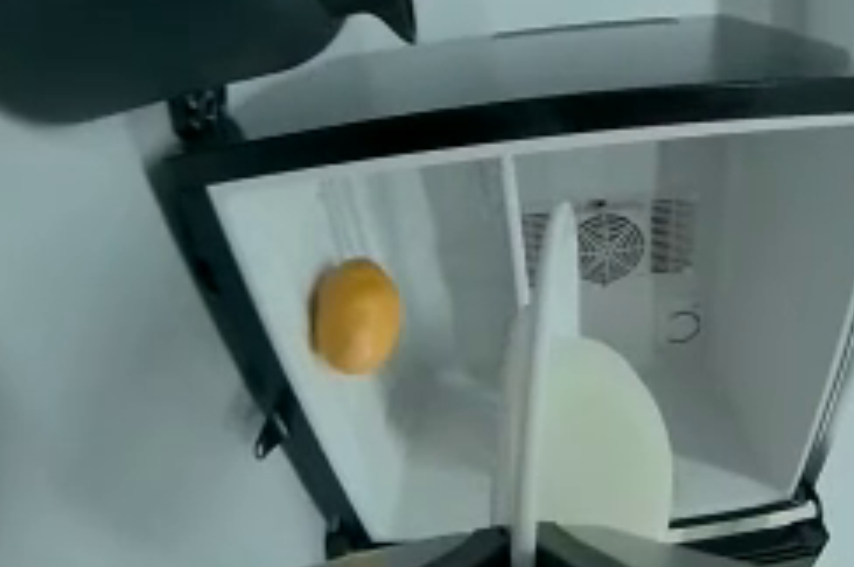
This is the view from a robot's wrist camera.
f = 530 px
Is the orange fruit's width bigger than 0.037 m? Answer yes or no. Yes
